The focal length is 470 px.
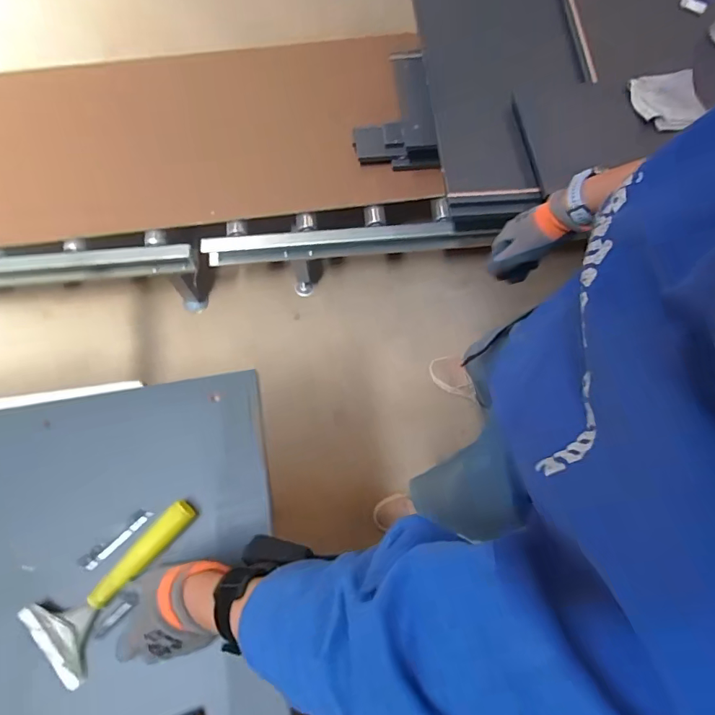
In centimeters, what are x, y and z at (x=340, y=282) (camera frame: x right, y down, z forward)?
(-5.7, -24.7, 153.3)

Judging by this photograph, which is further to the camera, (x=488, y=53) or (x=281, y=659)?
(x=488, y=53)

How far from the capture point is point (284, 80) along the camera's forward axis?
172.8 centimetres

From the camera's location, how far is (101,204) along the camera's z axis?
6.142 feet

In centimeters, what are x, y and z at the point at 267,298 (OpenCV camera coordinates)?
(-29.1, -19.1, 150.3)

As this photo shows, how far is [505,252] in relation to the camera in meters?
0.614

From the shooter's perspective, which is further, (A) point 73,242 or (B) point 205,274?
(B) point 205,274

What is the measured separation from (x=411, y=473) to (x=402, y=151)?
89.2 centimetres

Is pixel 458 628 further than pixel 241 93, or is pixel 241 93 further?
pixel 241 93

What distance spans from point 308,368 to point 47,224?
1222 millimetres

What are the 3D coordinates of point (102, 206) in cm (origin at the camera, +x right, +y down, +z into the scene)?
(-103.6, -61.2, 188.2)

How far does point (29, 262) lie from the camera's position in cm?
123.1

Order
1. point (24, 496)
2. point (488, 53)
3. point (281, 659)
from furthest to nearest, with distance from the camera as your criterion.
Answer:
point (488, 53) > point (24, 496) > point (281, 659)

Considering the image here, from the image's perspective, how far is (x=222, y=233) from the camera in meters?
1.271

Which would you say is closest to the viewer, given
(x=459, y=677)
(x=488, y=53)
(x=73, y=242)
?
(x=459, y=677)

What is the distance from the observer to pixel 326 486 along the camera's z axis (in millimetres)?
1303

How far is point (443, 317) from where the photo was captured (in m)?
1.514

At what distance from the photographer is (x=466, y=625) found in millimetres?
234

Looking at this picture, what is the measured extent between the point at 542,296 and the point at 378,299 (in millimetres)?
512

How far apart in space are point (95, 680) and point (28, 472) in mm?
278

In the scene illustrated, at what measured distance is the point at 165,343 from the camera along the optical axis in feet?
5.141

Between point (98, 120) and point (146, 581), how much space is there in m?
1.702

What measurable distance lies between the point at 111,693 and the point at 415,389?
1.076m
